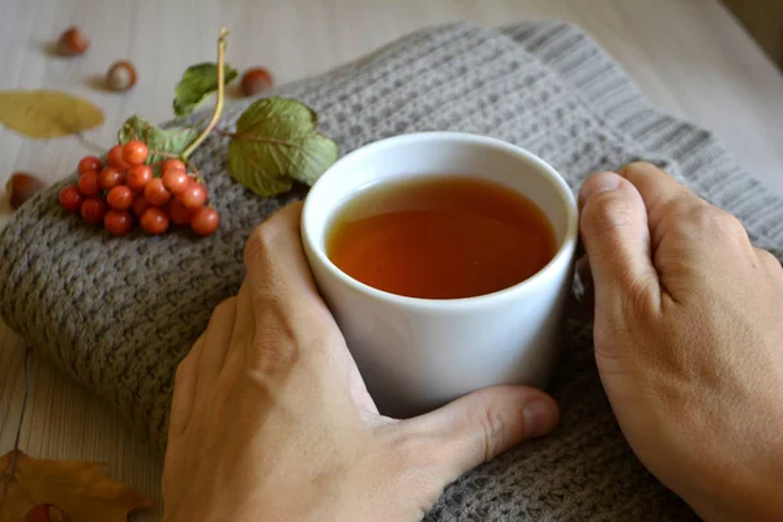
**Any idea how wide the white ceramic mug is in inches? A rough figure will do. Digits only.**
3

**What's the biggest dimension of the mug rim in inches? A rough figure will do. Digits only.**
3

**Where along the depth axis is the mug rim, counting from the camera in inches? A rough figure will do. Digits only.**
14

